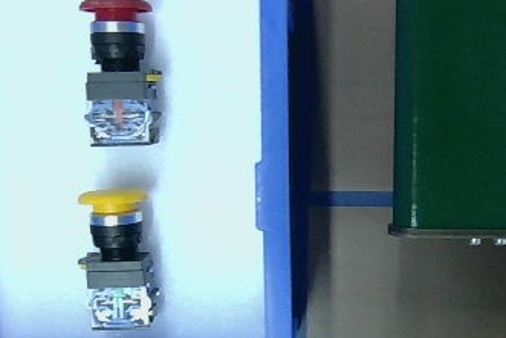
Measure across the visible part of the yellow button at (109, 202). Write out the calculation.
Real size ≈ 3.3 cm
Opposite edges: (80, 202), (141, 202)
Size in the image = 141 - 80 = 61 px
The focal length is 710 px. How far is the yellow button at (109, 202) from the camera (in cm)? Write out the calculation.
Depth = focal length * real size / size in the image = 710 * 3.3 / 61 = 38.4 cm
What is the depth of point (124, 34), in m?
0.37
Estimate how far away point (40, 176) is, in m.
0.41
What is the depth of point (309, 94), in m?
0.43
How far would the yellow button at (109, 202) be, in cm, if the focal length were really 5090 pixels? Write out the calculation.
Depth = focal length * real size / size in the image = 5090 * 3.3 / 61 = 275.4 cm
